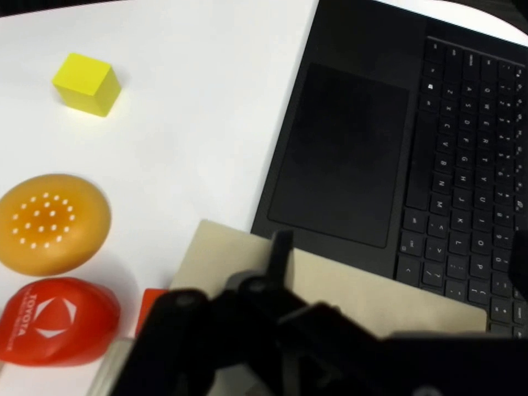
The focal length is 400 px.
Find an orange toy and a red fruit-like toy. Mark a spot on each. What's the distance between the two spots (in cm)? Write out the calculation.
Orange toy: at (50, 225), depth ≈ 25.5 cm
Red fruit-like toy: at (58, 324), depth ≈ 21.2 cm
Gap in the image plane ≈ 5.9 cm
Depth gap = 25.5 - 21.2 = 4.3 cm
Distance = sqrt(gap in the image plane^2 + depth gap^2) = sqrt(5.9^2 + 4.3^2) = 7.3 cm
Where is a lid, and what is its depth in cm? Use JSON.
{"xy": [350, 286], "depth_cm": 16.2}
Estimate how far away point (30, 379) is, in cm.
23.7
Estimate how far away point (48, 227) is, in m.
0.254
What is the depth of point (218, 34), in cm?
35.4
